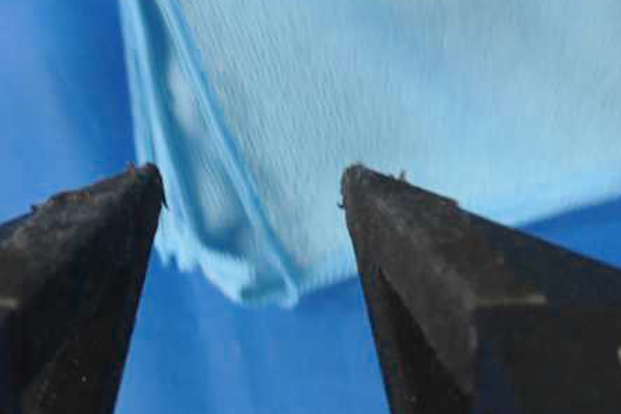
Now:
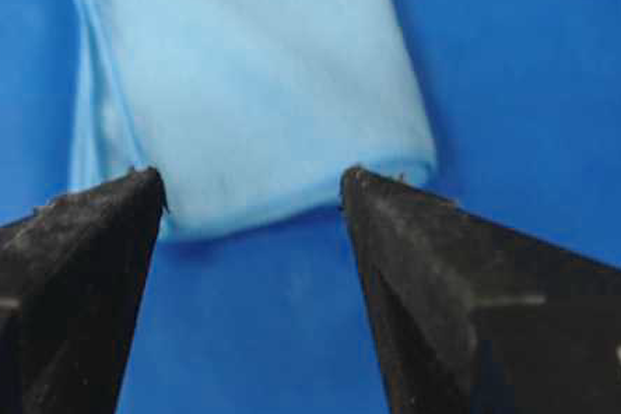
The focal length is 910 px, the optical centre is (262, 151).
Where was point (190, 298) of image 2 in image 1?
[332, 357]
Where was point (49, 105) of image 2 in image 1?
[92, 63]
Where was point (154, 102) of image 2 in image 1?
[246, 68]
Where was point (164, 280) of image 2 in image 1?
[293, 332]
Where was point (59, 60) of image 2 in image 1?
out of view
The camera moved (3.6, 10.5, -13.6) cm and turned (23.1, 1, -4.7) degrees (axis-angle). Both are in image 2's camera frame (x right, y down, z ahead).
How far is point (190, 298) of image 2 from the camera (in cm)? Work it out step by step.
Same point in image 1: (332, 357)
Lens distortion: small
Without the rotation = (332, 357) rotated by (-23.1, -1, 4.7) degrees = (291, 814)
Parallax in y = 814 - 298 = 516 px
Pixels from centre = 814 - 151 = 663 px
Depth = (focal length · move down - pixels from centre · move ahead) / parallax = (910 · 10.5 - 663 · (-13.6)) / 516 = (9555 - (-9016.8)) / 516 = 18571.8 / 516 = 36.0 cm
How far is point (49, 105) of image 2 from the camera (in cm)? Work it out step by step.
Same point in image 1: (92, 63)
Lens distortion: small
Without the rotation = (92, 63) rotated by (-23.1, -1, 4.7) degrees = (60, 424)
Parallax in y = 424 - 105 = 319 px
Pixels from centre = 424 - 151 = 273 px
Depth = (focal length · move down - pixels from centre · move ahead) / parallax = (910 · 10.5 - 273 · (-13.6)) / 319 = (9555 - (-3712.8)) / 319 = 13267.8 / 319 = 41.6 cm
